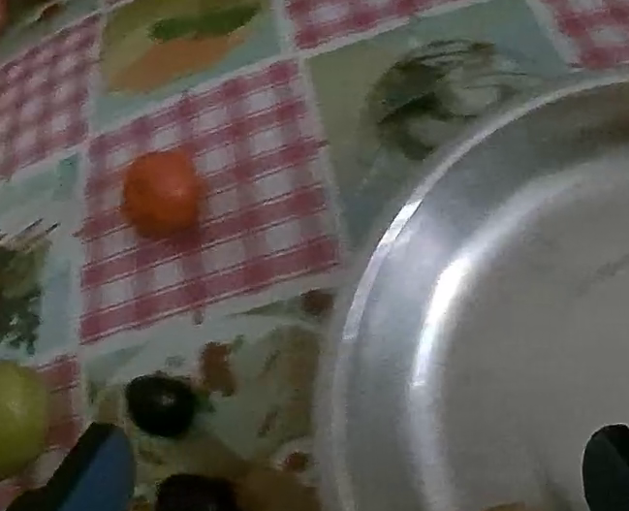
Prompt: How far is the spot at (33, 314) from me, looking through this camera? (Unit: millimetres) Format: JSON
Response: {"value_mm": 265}

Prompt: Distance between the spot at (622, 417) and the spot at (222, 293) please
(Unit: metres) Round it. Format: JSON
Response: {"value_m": 0.16}

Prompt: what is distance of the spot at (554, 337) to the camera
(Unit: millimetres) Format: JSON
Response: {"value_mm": 187}

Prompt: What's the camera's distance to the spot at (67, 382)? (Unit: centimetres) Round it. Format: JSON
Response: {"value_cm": 24}

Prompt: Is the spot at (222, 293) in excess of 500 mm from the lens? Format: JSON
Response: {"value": false}

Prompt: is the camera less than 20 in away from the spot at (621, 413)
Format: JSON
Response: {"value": true}

